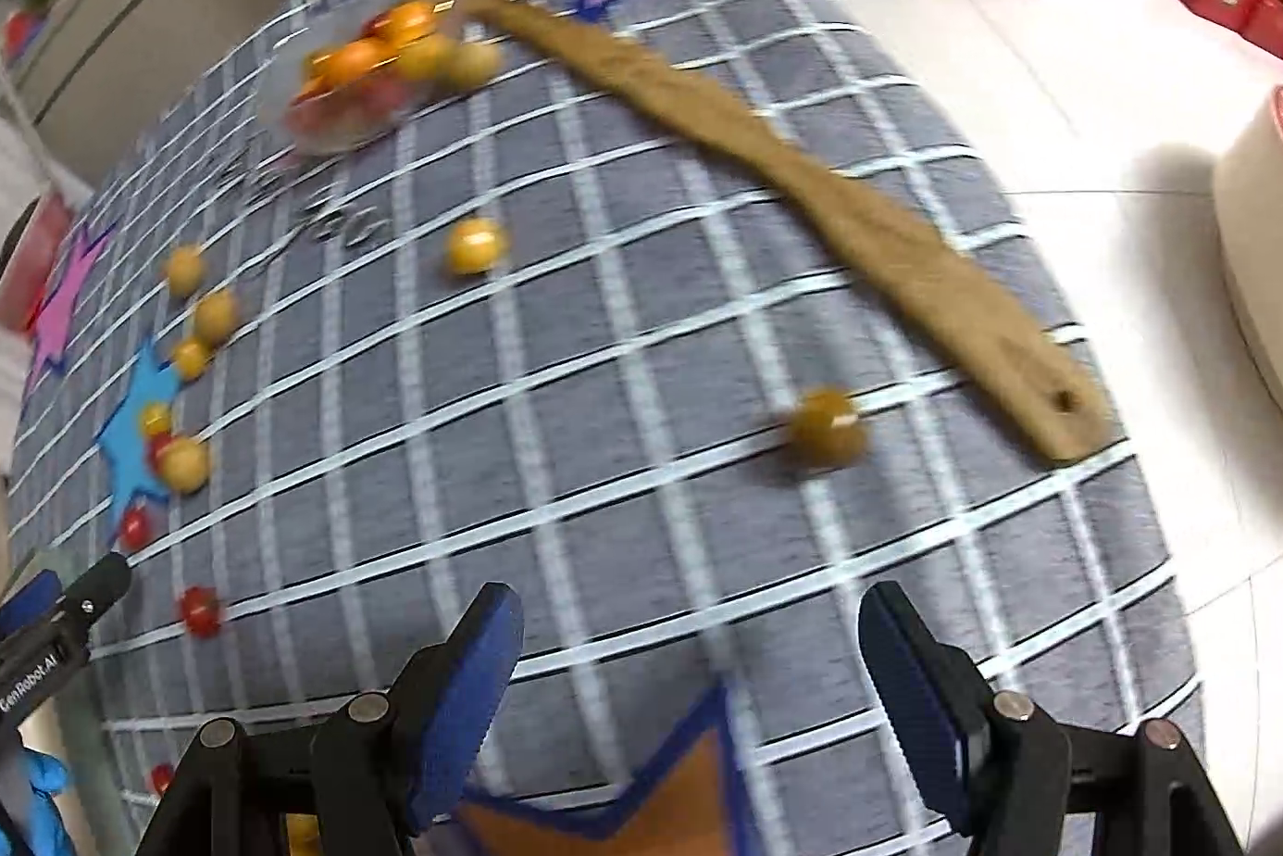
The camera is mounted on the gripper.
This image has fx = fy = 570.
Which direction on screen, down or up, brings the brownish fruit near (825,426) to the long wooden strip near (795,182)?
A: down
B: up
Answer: B
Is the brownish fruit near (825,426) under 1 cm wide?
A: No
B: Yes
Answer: A
